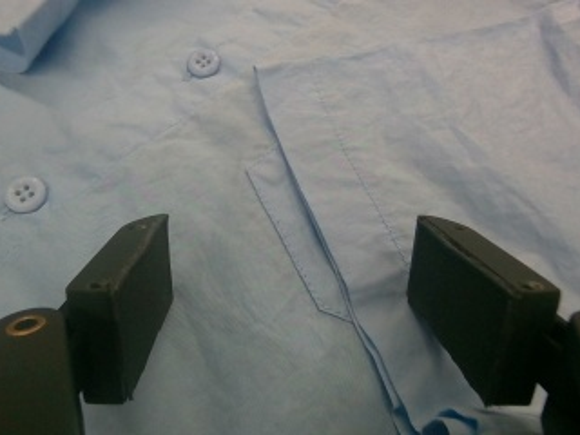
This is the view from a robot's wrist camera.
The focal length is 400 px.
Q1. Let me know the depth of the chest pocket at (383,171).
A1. I'd say 4.4 in.

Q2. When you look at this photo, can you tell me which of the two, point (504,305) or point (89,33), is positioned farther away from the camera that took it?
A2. Point (89,33) is the more distant one.

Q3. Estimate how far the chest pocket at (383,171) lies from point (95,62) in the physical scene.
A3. Somewhere around 4.6 in.

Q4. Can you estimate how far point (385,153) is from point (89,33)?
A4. 5.1 in

